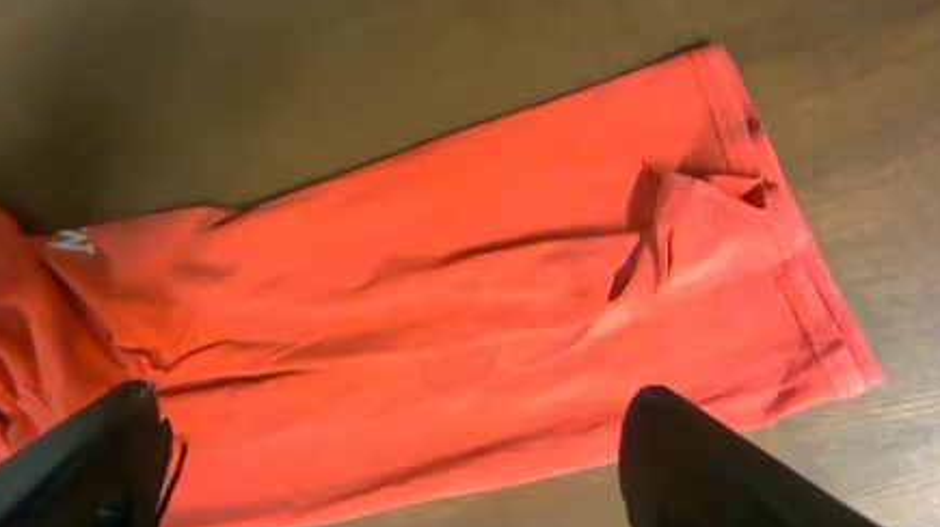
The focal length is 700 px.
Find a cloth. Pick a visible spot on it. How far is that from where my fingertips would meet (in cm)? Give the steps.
Where the fingertips would meet: at (389, 419), depth: about 9.5 cm
Cloth: at (400, 333), depth: about 43.8 cm
Forward = object depth - fingertip depth = 43.8 - 9.5 = 34.3 cm
Right of the fingertips: about 0.6 cm
Down from the fingertips: about 7.3 cm
Straight-line distance = sqrt(forward^2 + right^2 + down^2) = sqrt(34.3^2 + 0.6^2 + 7.3^2) = 35.1 cm
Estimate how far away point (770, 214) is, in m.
0.36
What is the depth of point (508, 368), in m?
0.41
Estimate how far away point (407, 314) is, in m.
0.44
